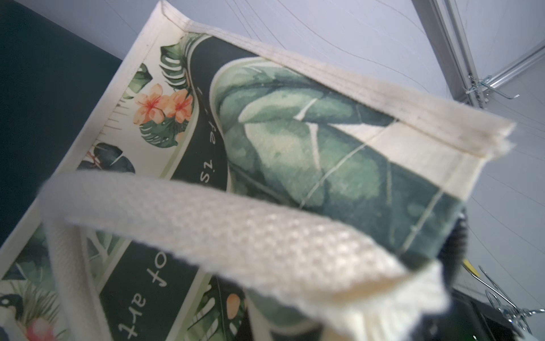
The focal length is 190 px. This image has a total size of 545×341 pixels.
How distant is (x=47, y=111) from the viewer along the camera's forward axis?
1.032ft

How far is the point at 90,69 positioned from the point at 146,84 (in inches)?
14.99

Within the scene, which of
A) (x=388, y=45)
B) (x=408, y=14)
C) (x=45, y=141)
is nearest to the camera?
(x=45, y=141)

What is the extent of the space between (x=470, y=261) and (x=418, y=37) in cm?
63.9

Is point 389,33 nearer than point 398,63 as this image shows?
Yes

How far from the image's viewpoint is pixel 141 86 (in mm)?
170

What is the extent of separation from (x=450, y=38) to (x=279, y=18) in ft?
1.500

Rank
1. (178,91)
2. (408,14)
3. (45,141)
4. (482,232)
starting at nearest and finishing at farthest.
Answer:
(178,91) < (45,141) < (408,14) < (482,232)

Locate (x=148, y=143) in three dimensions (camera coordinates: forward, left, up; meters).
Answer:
(0.171, 0.109, 0.018)

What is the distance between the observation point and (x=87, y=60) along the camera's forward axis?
41.0 cm

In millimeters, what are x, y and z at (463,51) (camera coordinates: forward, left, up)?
(526, -536, 294)

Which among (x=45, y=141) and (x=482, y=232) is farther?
(x=482, y=232)

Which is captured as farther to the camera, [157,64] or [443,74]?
[443,74]

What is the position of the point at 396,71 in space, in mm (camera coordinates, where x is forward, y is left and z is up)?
(590, -393, 272)

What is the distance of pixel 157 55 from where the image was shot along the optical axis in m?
0.168

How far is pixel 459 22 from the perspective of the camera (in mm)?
463

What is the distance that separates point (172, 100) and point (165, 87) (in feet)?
0.045

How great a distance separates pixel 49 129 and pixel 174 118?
29.9 centimetres

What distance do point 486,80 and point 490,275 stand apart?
0.548m

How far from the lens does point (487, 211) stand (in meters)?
0.588

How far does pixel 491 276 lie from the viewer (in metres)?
0.541

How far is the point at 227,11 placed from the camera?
438 millimetres

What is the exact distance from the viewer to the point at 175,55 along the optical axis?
0.546 ft
